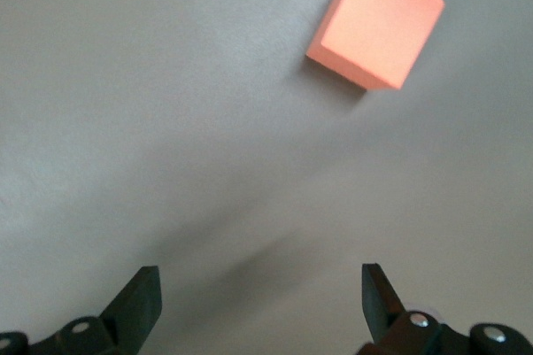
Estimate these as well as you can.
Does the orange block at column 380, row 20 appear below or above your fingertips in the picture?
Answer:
Above
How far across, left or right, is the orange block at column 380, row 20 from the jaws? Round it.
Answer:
7 centimetres right
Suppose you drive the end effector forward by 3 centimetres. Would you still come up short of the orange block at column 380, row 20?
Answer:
Yes
